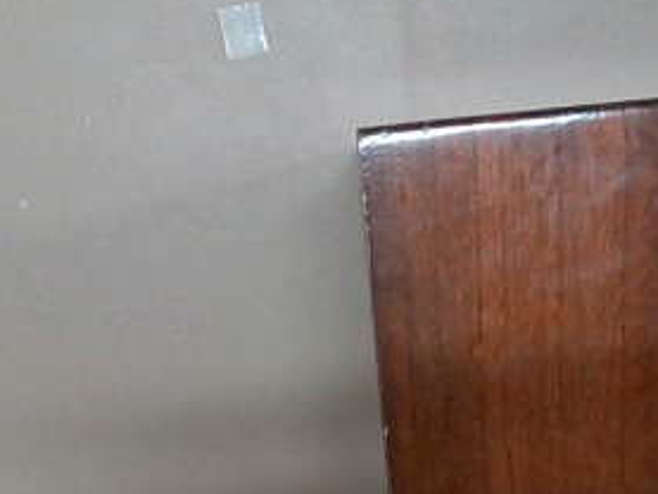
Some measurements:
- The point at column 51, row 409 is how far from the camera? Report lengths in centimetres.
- 56.0 centimetres
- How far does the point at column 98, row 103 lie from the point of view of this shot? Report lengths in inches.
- 21.6 inches
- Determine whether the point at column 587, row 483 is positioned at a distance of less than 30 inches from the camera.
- Yes
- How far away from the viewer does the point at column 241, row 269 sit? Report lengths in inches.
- 21.8 inches
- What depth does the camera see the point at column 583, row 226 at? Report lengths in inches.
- 13.3 inches
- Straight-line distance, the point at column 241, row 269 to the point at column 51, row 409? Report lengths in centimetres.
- 14.7 centimetres
